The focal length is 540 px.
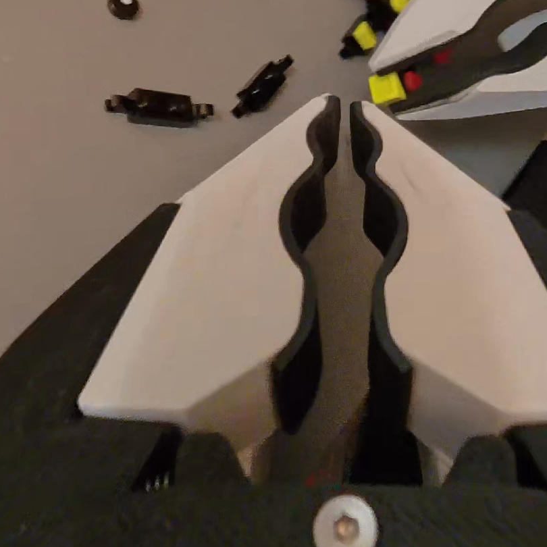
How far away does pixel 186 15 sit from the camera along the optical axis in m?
0.160

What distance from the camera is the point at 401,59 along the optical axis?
0.431ft

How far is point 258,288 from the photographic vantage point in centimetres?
8.4

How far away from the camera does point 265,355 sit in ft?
0.245

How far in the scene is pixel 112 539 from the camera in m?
0.059
